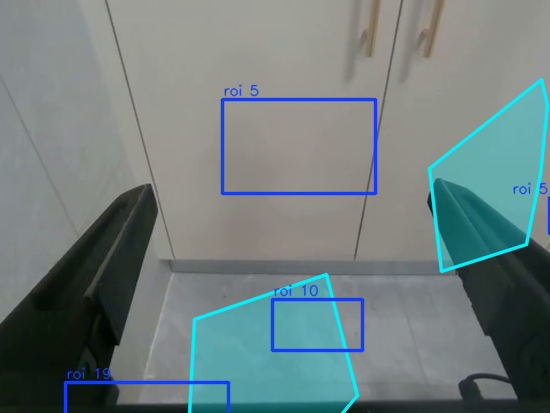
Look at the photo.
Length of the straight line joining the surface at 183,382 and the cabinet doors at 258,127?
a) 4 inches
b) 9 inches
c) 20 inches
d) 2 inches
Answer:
c
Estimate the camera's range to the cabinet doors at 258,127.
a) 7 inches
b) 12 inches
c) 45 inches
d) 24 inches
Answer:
d
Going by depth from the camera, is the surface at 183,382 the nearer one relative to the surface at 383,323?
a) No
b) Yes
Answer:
b
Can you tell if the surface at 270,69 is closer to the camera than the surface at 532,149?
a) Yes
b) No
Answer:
a
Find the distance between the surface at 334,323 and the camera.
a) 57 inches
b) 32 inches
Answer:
b
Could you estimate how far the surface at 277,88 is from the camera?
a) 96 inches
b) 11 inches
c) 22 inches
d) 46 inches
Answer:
c
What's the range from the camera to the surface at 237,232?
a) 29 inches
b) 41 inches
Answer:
a
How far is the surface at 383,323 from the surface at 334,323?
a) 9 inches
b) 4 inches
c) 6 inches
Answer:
b
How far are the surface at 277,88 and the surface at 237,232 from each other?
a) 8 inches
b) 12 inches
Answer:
b
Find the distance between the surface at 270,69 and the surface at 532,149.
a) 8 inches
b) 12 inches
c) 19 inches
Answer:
c
